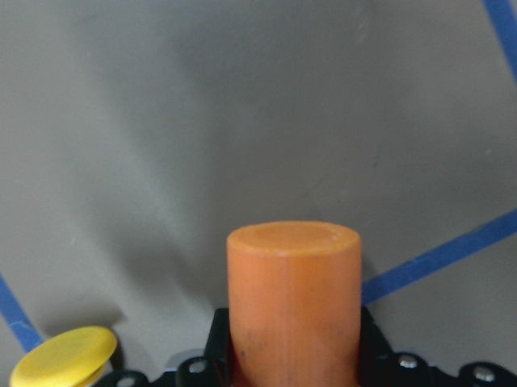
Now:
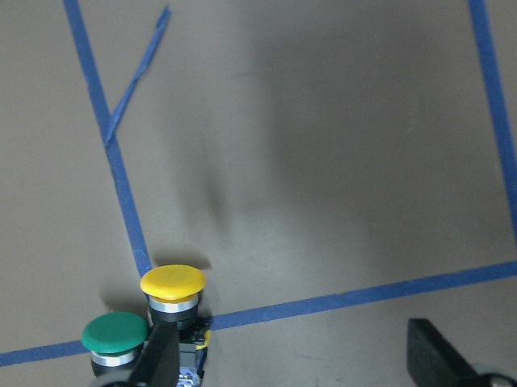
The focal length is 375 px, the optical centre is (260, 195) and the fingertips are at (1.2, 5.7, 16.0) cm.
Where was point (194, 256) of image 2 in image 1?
[98, 311]
